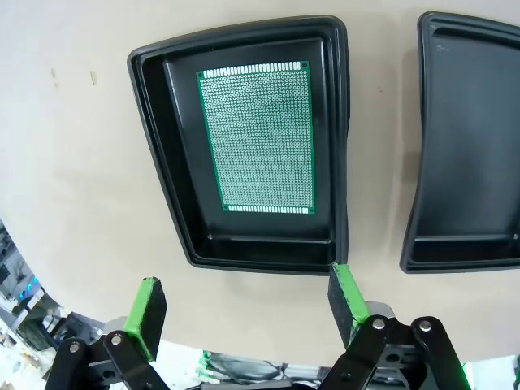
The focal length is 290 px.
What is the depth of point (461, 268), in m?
0.198
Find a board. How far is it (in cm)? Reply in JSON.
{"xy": [260, 138], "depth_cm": 21.2}
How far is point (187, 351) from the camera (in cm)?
65.6
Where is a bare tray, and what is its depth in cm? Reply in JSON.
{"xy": [471, 138], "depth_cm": 17.0}
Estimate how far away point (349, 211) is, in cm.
22.9
